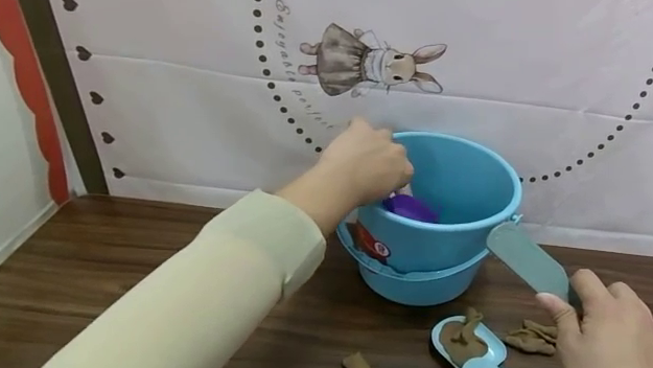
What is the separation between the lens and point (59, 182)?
779mm

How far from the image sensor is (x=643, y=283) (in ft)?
2.25

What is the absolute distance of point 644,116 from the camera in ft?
1.94

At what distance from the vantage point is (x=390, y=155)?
49.6cm

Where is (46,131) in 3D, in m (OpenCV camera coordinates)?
(-0.332, -0.072, 0.724)

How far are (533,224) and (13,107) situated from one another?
66.5cm

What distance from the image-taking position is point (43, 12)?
0.65m

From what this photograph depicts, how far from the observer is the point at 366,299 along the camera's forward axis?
0.63 m

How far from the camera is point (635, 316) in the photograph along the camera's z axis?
339 mm

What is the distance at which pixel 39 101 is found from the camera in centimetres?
70.0

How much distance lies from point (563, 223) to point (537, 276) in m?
0.36

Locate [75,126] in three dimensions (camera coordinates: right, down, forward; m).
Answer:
(-0.312, -0.083, 0.751)

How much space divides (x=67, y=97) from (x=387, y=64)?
400 mm

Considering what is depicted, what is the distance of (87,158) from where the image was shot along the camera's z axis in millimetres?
785

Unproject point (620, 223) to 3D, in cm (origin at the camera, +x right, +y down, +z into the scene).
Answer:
(44.0, 6.7, 69.4)

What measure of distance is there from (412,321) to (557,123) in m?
0.34

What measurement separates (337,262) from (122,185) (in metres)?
0.35

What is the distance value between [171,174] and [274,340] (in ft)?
1.05
